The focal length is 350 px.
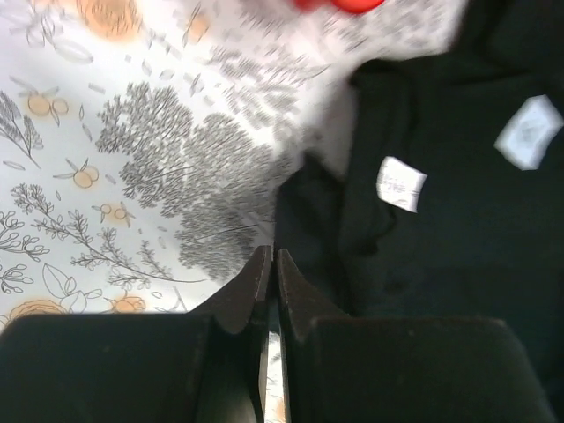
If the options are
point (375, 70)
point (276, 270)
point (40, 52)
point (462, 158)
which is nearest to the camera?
point (276, 270)

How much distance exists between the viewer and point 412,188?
26.0 cm

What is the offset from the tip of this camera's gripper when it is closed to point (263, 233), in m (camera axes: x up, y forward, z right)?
(0.004, 0.107, -0.007)

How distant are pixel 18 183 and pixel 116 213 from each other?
5.7cm

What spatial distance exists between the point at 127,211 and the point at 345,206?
145 millimetres

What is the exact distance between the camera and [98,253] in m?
0.226

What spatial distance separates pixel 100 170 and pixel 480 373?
228 millimetres

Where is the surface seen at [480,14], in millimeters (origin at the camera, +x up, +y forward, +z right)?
(153, 261, 158)

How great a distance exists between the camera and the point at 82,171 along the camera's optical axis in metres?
0.212

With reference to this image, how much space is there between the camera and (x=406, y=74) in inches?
9.32

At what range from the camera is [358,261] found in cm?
24.0

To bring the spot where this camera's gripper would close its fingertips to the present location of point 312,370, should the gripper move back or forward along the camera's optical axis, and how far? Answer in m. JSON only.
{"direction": "back", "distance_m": 0.115}

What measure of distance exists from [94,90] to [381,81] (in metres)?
0.182

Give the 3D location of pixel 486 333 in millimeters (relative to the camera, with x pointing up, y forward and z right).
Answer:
(-12, 33, 20)

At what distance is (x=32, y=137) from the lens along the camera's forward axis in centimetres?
20.0

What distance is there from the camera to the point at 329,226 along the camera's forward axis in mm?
239

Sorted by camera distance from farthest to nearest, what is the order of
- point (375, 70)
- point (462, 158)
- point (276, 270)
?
point (462, 158) > point (375, 70) > point (276, 270)

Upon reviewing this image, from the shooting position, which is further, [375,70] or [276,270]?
[375,70]

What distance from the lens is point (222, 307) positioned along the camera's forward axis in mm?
84

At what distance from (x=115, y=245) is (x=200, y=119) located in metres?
0.100

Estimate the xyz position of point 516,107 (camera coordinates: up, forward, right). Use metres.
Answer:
(0.086, 0.275, 0.194)

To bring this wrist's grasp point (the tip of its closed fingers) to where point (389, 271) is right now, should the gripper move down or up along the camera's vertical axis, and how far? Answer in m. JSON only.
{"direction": "down", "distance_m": 0.024}

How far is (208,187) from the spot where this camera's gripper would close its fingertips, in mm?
105

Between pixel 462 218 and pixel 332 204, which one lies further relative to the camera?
pixel 462 218

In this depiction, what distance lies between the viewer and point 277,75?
23.2cm

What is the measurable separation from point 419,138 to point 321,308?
0.704 feet

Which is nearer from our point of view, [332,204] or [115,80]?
[115,80]
